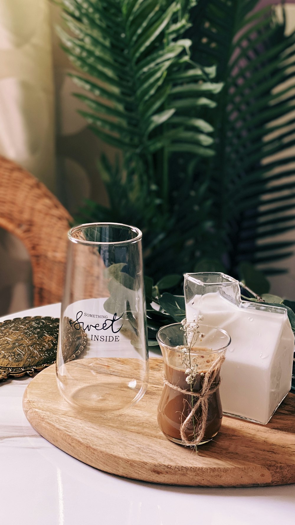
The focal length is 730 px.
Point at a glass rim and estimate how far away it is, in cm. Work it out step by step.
Location: (192, 350)
Opposite edges: (156, 336), (231, 340)
Span in pixels = √((231 - 156)² + (340 - 336)²) = 75 px
Physical span ≈ 5.8 cm
Distance = focal length × physical span / span in pixels = 730 × 5.8 / 75 = 56.5 cm
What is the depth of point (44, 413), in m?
0.582
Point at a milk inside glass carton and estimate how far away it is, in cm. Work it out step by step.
Location: (247, 346)
Opposite edges: (211, 272), (274, 410)
Span in pixels = √((274 - 211)² + (410 - 272)²) = 152 px
Physical span ≈ 12.0 cm
Distance = focal length × physical span / span in pixels = 730 × 12.0 / 152 = 57.6 cm
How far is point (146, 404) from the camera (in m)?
0.608
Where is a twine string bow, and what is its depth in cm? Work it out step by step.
Location: (199, 402)
Opposite edges: (185, 444), (221, 353)
Span in pixels = √((221 - 185)² + (444 - 353)²) = 98 px
Physical span ≈ 7.2 cm
Distance = focal length × physical span / span in pixels = 730 × 7.2 / 98 = 53.6 cm
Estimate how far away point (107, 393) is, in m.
0.581
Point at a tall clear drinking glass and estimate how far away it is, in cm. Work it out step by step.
Location: (103, 318)
Opposite edges: (102, 410), (105, 224)
Span in pixels = √((105 - 102)² + (410 - 224)²) = 186 px
Physical span ≈ 14.4 cm
Distance = focal length × physical span / span in pixels = 730 × 14.4 / 186 = 56.5 cm
